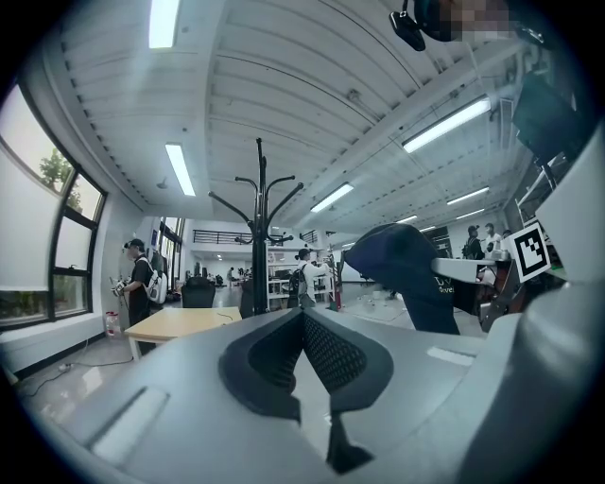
If I'm looking through this camera, how far away is the spot at 260,237, in metres?
=> 0.5
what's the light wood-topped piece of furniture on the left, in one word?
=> table
how far is it the spot at 411,268 to the spot at 260,237
Report lengths in metres.
=> 0.5
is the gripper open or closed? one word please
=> closed
Find the depth of the spot at 411,268. Report lengths in metres.
=> 0.2
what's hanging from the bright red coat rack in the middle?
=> the coat rack is actually black, and nothing seems to be hanging on it.
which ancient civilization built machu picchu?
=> the inca
Let me know the depth of the spot at 393,184. Report lengths in metres.
=> 2.7
